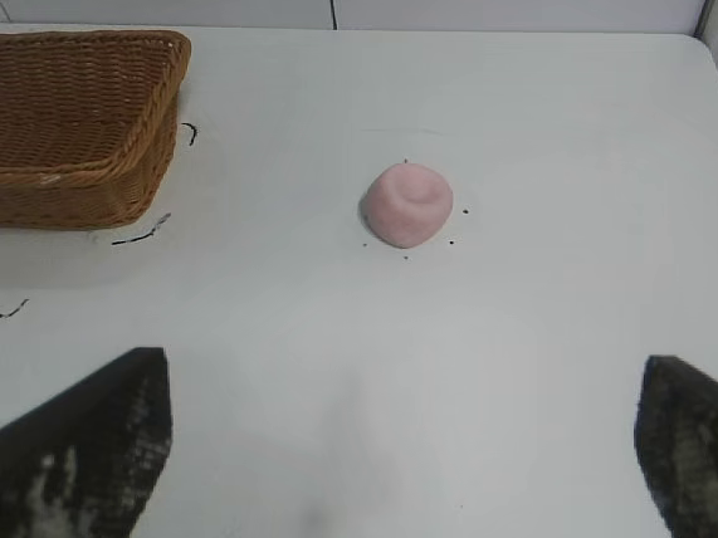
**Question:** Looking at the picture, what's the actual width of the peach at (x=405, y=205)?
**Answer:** 6.9 cm

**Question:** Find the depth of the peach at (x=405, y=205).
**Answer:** 46.9 cm

